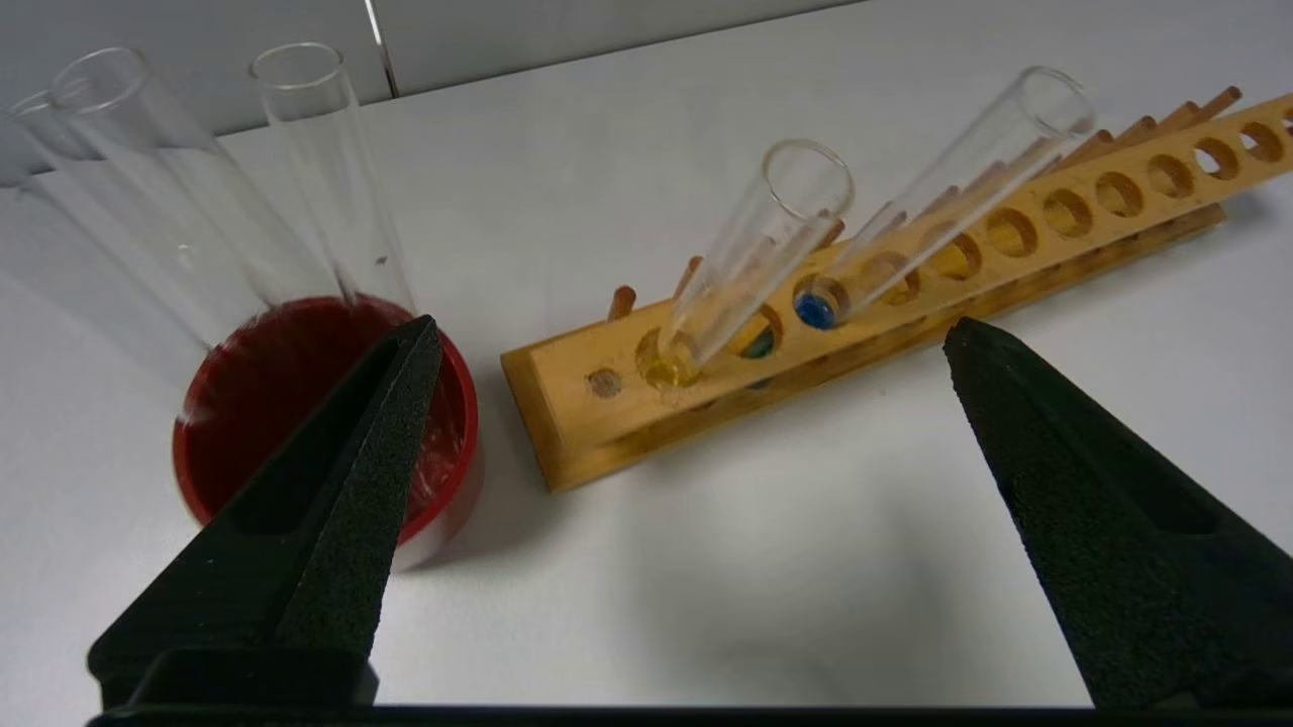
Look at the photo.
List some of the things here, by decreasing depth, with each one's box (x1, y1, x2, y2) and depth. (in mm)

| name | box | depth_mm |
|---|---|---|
| glass test tube | [0, 150, 209, 407] | 285 |
| wooden test tube rack | [501, 87, 1293, 492] | 200 |
| red cup | [173, 297, 484, 569] | 198 |

